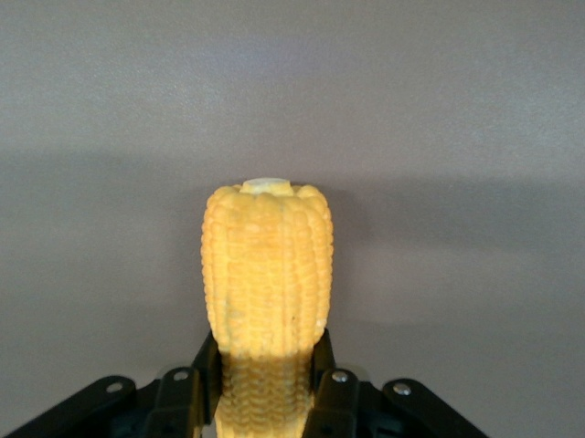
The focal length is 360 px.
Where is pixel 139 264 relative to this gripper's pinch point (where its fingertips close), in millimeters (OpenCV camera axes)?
(-64, -39, 5)

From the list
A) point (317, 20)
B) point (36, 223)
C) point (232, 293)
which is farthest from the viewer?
point (36, 223)

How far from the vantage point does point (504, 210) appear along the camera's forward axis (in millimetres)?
156

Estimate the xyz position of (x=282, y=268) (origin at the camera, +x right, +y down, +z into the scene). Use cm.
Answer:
(-0.4, 1.6, 11.9)

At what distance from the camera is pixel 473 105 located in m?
0.148

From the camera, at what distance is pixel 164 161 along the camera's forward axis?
6.23 inches

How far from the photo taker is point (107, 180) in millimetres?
161

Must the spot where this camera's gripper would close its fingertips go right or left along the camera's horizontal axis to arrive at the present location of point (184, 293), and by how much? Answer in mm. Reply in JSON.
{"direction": "left", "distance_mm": 43}

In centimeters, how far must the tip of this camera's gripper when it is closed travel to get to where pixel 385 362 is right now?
5.7

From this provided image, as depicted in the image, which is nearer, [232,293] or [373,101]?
[232,293]

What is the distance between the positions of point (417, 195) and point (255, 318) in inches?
3.47

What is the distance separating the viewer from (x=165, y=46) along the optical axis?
148 millimetres

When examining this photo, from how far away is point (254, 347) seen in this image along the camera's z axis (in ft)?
0.414

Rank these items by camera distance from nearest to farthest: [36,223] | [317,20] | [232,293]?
[232,293]
[317,20]
[36,223]

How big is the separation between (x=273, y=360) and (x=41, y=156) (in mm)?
139

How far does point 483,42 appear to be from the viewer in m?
0.143

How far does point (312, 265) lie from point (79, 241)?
0.386 ft

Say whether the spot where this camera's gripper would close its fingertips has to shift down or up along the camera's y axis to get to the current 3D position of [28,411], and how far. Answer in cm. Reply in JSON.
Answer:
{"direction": "down", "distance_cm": 4.4}

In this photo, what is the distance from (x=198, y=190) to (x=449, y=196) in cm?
11.2

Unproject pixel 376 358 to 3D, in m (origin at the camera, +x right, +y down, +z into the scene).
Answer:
(0.040, 0.068, 0.174)

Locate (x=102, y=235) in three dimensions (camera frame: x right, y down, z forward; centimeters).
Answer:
(-9.1, 0.7, 16.7)

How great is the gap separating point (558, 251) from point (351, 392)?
0.397 ft

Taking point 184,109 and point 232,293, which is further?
point 184,109

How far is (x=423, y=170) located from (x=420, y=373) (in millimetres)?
101

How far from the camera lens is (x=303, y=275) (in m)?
0.123

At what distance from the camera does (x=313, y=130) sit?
153 mm
